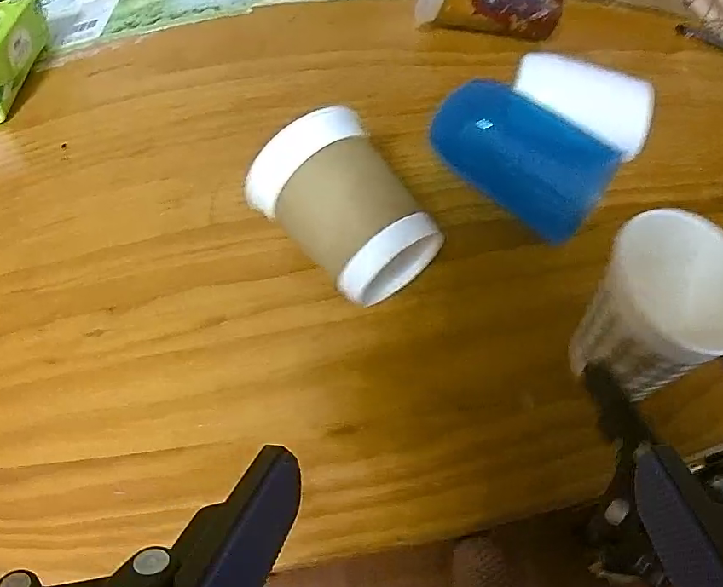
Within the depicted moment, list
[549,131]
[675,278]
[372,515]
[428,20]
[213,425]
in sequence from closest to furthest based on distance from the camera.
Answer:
[675,278] < [372,515] < [213,425] < [549,131] < [428,20]

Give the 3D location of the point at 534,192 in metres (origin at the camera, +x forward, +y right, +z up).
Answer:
(0.260, 0.089, 0.054)

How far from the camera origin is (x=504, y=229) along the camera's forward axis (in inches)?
11.70

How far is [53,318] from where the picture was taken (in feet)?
0.873

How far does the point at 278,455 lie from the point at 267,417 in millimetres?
136

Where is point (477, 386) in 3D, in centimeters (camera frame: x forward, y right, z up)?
(24.7, 5.6, -4.5)

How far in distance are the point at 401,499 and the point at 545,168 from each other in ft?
0.587

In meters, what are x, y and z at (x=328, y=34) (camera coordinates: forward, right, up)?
(0.403, -0.035, 0.216)

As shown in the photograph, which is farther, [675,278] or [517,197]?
[517,197]

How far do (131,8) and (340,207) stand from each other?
40.4 cm

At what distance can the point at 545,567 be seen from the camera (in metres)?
0.820

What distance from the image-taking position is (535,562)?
828 millimetres

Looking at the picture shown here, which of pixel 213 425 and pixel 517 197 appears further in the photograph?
pixel 517 197

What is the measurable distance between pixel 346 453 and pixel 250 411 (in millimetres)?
50

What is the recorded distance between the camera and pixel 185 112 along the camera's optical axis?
350mm

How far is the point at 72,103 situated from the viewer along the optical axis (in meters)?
0.365

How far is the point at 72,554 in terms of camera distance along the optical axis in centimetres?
20.2

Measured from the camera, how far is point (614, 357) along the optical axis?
0.206 metres

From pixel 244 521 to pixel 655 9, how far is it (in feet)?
2.130

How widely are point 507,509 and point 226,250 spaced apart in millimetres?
199

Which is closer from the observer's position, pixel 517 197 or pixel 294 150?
pixel 294 150

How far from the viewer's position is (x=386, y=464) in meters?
0.228

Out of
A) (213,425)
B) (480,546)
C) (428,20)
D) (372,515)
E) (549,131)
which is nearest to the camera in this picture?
(372,515)
